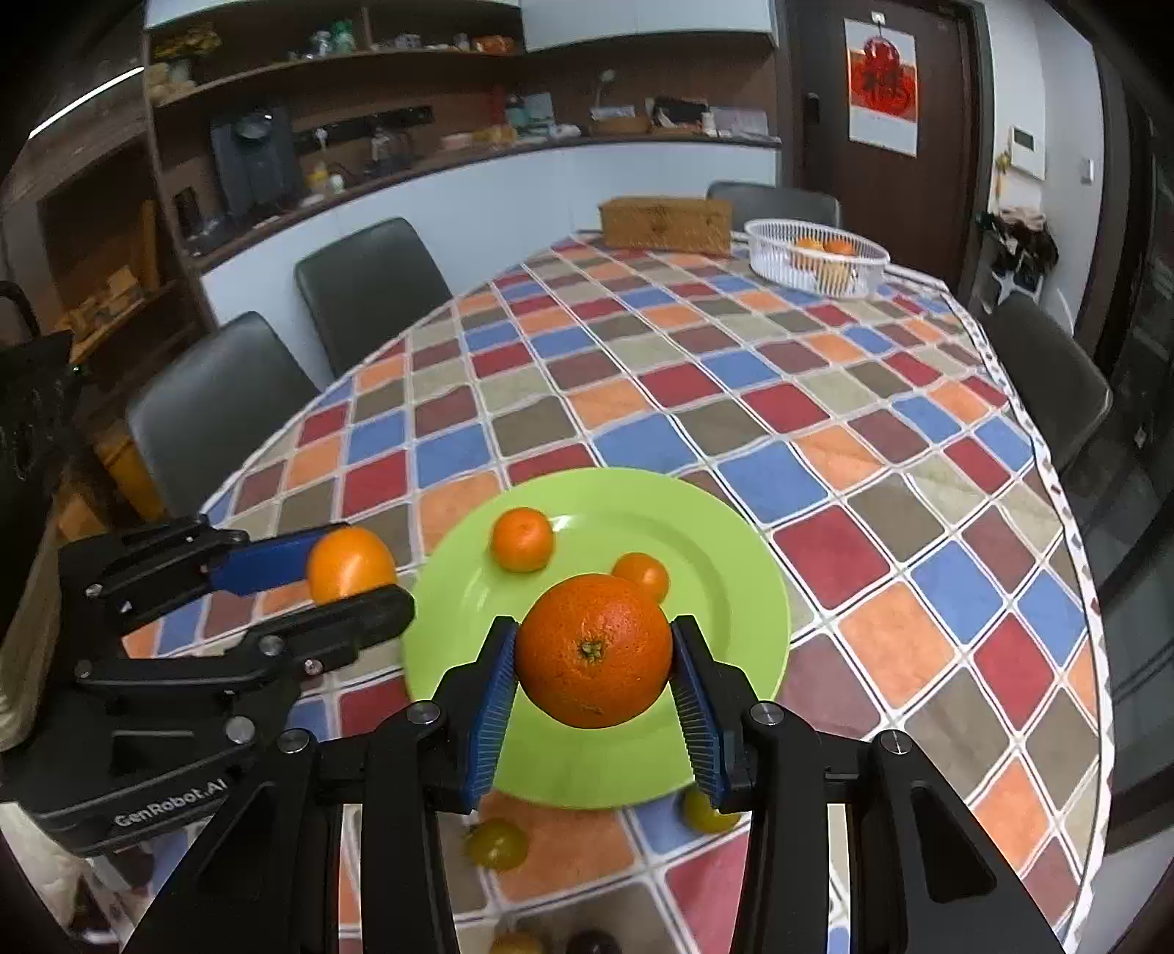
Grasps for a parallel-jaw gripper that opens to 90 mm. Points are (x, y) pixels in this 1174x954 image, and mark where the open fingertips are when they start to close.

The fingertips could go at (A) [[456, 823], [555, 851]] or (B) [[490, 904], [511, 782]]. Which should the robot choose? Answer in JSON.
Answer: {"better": "A", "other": "blocked"}

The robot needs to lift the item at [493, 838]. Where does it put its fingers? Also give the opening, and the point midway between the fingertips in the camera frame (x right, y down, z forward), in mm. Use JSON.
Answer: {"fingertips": [[484, 808], [523, 885]], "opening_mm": 45, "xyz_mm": [-44, 163, 168]}

